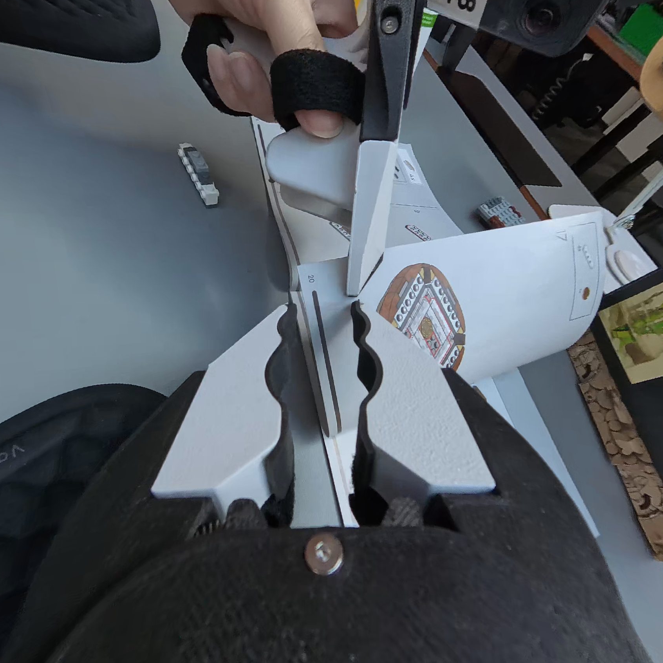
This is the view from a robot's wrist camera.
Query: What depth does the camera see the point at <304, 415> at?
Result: Looks like 17.9 centimeters.
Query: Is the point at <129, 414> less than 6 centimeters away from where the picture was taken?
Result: No.
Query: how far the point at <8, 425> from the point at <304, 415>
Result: The distance is about 12.5 centimeters.
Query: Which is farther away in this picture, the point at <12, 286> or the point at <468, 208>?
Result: I'd go with the point at <468, 208>.
